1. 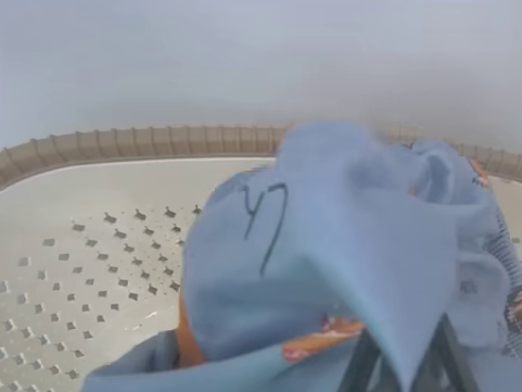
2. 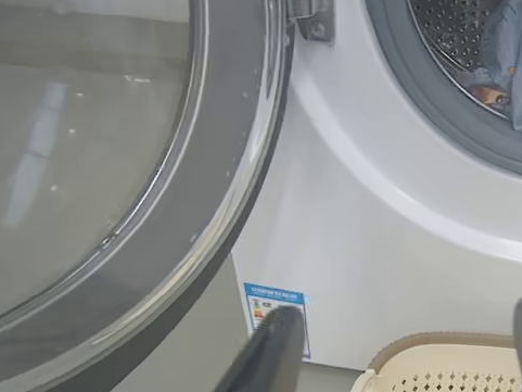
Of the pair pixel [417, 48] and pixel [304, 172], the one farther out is pixel [304, 172].
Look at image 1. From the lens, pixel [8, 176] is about eight inches away.
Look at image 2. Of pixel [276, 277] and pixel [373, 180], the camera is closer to pixel [373, 180].
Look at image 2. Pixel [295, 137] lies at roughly seventeen inches from the camera.
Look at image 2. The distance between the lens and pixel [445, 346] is eighteen inches.
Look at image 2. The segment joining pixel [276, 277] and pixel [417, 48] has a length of eleven inches.
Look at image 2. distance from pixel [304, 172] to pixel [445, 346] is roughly eight inches
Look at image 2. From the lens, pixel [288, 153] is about eighteen inches away.
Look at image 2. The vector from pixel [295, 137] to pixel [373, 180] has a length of three inches.
